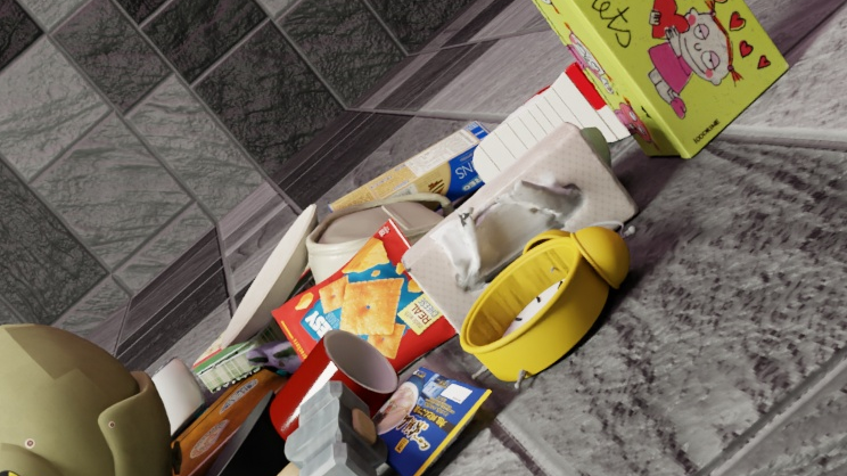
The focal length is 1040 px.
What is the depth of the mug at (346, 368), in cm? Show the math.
Opposite edges: (368, 341), (284, 439)
Physical size ≈ 10.7 cm
Apparent size = √((368 - 284)² + (439 - 341)²) = 129 px
Distance from the camera = focal length · physical size / apparent size = 1040 · 10.7 / 129 = 86.3 cm
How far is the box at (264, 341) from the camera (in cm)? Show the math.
Opposite edges: (193, 373), (310, 278)
Physical size ≈ 18.8 cm
Apparent size = √((310 - 193)² + (373 - 278)²) = 151 px
Distance from the camera = focal length · physical size / apparent size = 1040 · 18.8 / 151 = 129.5 cm
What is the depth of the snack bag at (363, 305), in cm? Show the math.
Opposite edges: (288, 340), (417, 237)
Physical size ≈ 15.0 cm
Apparent size = √((417 - 288)² + (340 - 237)²) = 165 px
Distance from the camera = focal length · physical size / apparent size = 1040 · 15.0 / 165 = 94.5 cm
